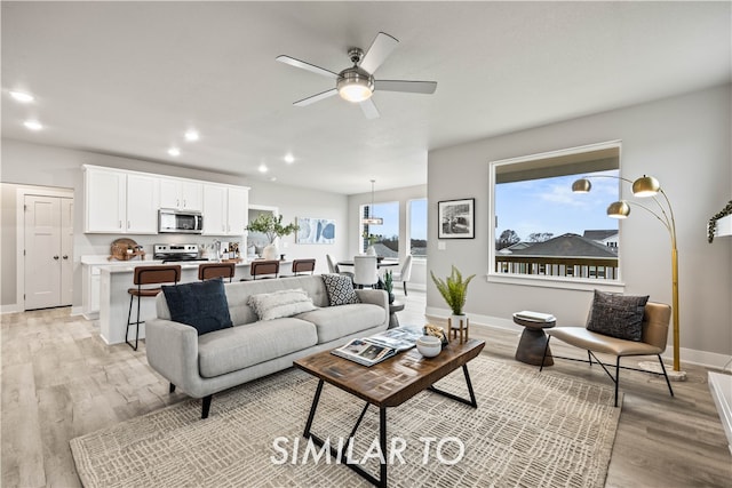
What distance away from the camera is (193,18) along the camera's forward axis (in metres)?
2.12

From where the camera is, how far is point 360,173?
22.2 feet

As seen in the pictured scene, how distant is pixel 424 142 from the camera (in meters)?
4.73

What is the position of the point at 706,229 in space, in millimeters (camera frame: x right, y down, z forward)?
(3303, -144, 3084)

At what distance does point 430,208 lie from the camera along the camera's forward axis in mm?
5188

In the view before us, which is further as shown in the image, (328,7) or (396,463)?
(328,7)

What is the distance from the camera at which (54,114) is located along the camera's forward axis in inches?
146

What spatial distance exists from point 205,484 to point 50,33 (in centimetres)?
313

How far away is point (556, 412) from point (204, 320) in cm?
267

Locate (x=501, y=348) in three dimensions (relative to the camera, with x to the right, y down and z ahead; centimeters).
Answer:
(152, 117, 357)

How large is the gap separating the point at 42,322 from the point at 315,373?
5226mm

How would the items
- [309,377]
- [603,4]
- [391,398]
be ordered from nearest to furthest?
1. [391,398]
2. [603,4]
3. [309,377]

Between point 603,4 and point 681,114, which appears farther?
point 681,114

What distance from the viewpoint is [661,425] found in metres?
2.07

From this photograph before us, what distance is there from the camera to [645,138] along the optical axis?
3.39 metres

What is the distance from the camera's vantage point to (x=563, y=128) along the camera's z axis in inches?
154

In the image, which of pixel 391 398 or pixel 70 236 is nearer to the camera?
pixel 391 398

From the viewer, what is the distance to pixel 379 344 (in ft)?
7.14

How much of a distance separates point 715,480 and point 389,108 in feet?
12.0

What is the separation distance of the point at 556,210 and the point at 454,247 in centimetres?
144

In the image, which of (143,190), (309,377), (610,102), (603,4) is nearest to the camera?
(603,4)

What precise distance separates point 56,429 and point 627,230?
17.2ft

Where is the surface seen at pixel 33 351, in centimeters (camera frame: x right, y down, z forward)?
(-353, 114, 338)
